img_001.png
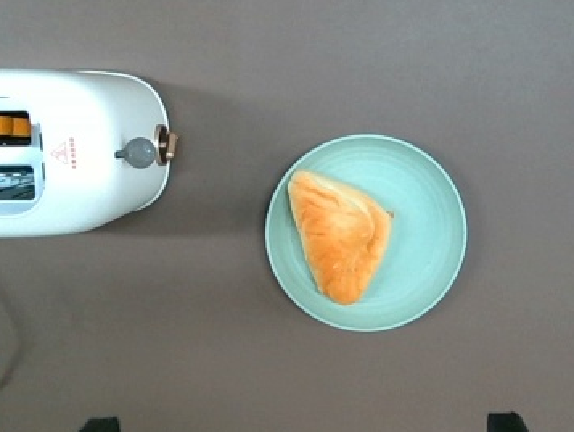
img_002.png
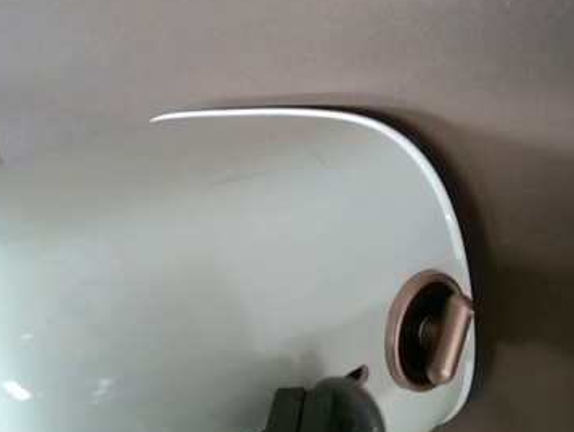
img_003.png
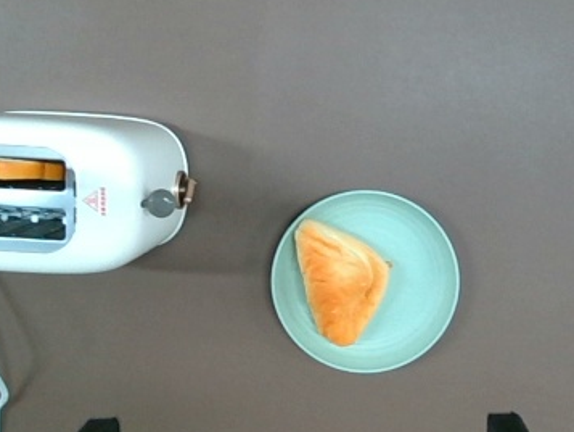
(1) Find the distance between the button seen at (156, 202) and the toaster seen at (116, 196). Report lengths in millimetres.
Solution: 34 millimetres.
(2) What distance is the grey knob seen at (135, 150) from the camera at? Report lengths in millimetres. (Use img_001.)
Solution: 496 millimetres.
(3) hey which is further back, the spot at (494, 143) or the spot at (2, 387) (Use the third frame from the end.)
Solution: The spot at (2, 387).
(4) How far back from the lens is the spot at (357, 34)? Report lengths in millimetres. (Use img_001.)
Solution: 598 millimetres.
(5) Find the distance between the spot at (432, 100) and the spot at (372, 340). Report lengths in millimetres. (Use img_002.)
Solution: 91 millimetres.
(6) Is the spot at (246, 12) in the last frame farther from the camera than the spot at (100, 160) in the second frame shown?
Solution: Yes.
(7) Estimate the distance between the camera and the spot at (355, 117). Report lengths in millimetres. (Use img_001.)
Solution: 612 millimetres.
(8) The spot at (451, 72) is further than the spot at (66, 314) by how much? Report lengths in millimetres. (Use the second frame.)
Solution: 64 millimetres.
